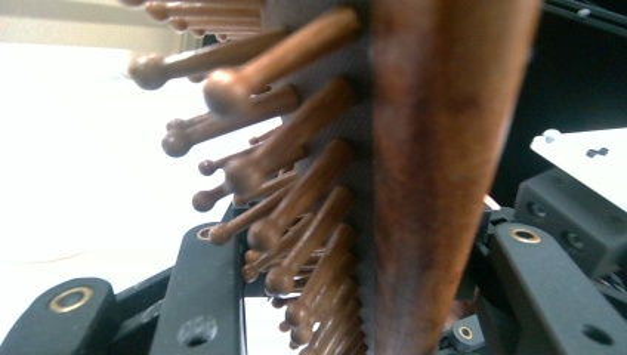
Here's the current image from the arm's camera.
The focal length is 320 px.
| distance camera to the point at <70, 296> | 61 millimeters. |
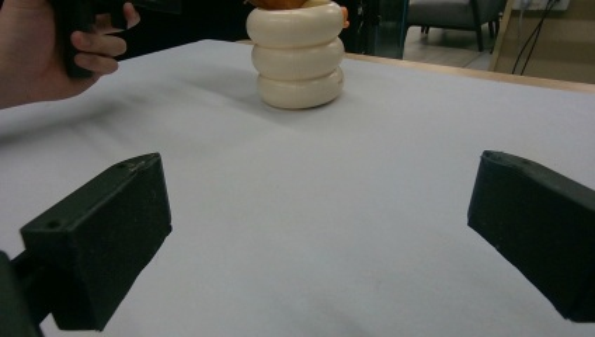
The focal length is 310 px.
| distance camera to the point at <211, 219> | 203 millimeters. |
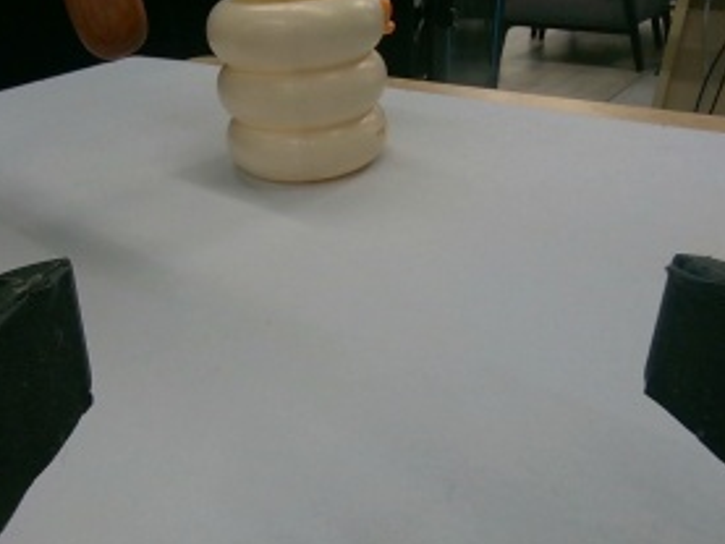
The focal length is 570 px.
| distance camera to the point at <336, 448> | 174 millimeters. |
